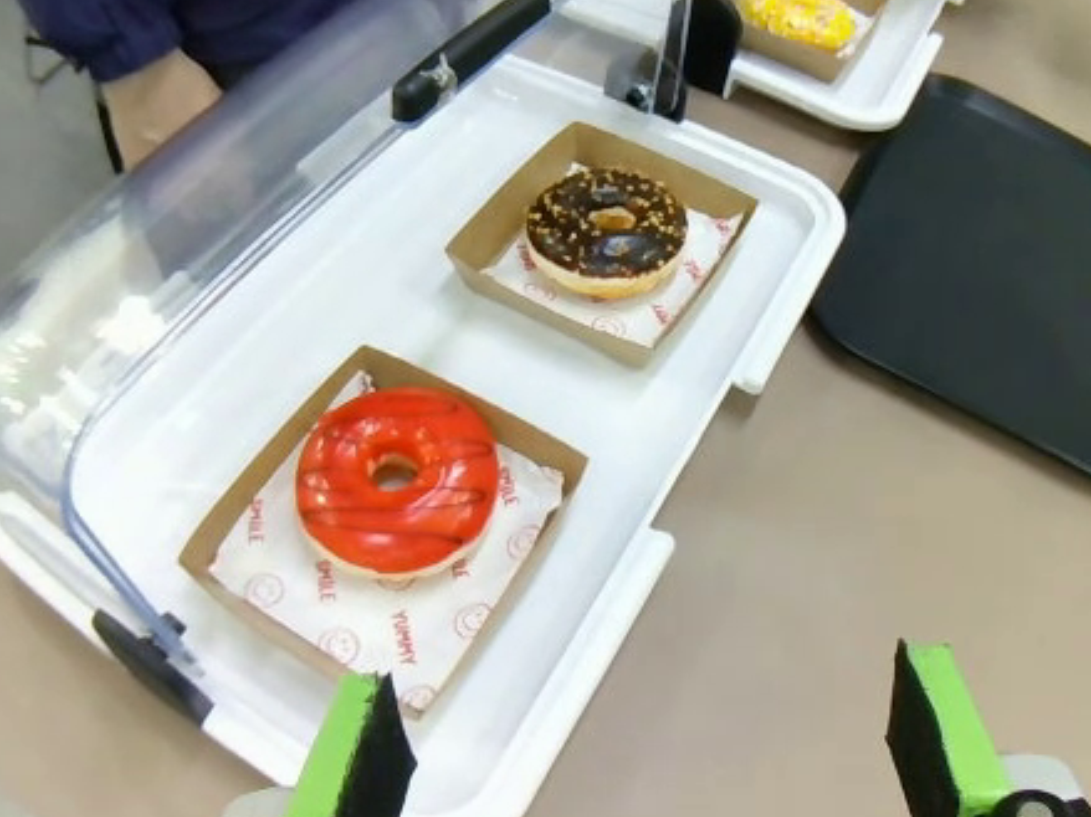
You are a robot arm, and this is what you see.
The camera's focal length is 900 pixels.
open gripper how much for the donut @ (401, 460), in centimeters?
9.0cm.
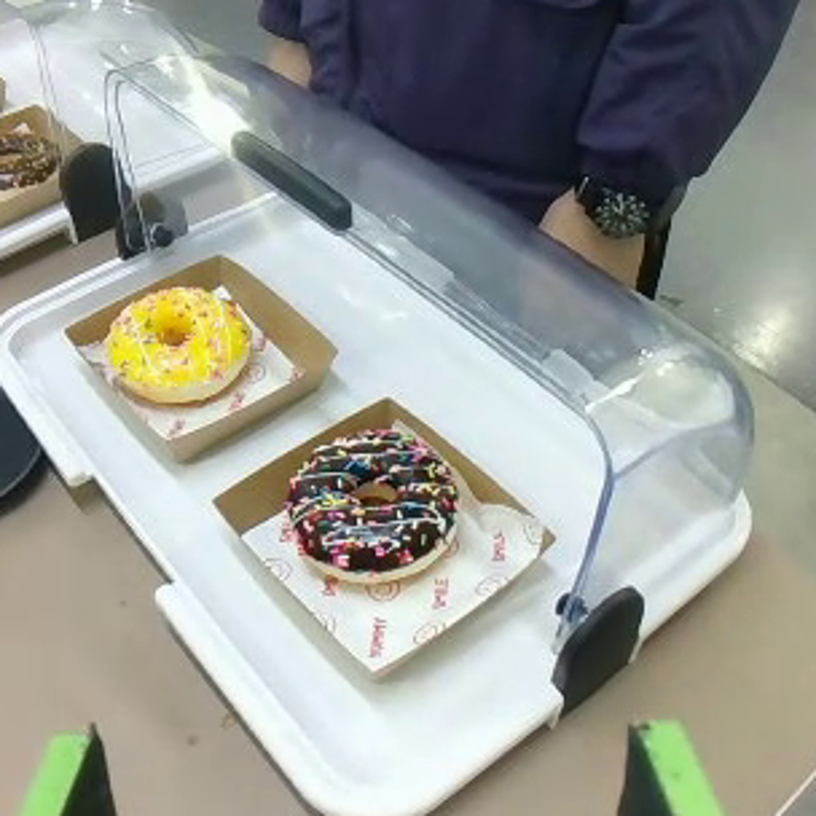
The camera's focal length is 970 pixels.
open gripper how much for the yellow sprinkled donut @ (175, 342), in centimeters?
9.5cm.
